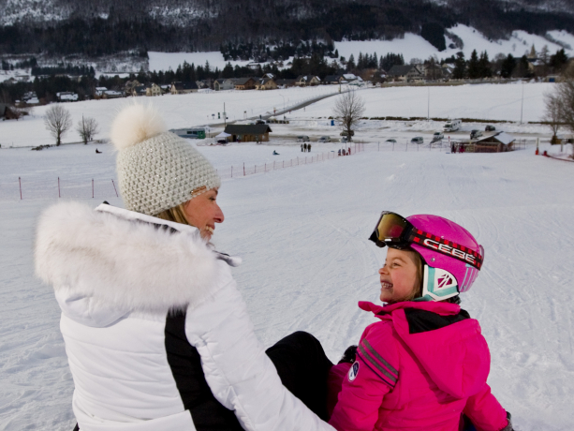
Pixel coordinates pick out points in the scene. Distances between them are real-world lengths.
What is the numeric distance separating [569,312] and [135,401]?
5681 mm

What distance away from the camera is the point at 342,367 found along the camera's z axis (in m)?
2.65

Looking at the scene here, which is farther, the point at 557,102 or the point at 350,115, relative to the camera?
the point at 350,115

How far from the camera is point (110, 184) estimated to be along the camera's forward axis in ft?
83.7

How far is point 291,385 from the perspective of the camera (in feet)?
7.65

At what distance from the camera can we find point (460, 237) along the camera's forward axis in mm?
2521

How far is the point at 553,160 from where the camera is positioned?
3556 centimetres

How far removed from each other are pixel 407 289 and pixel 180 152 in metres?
1.26

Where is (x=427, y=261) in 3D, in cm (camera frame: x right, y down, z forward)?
(65, 21, 247)

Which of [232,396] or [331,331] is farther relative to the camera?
[331,331]

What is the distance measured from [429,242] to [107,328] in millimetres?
1474

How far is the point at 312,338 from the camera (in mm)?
2639

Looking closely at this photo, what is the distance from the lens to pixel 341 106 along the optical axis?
75.8 meters

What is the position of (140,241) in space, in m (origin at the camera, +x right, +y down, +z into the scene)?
(-0.44, 0.08, 1.61)

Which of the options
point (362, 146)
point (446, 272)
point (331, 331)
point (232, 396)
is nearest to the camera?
point (232, 396)

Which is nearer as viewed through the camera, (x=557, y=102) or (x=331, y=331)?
(x=331, y=331)

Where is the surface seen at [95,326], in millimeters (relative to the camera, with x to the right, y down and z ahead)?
(-599, 346, 1649)

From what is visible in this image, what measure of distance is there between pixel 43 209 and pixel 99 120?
3284 inches

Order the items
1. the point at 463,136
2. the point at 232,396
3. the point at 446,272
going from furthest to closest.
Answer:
the point at 463,136 > the point at 446,272 > the point at 232,396

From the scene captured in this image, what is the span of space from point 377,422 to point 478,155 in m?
40.0

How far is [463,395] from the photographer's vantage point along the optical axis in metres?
2.28

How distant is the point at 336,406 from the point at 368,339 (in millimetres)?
316

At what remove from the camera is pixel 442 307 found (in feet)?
7.52
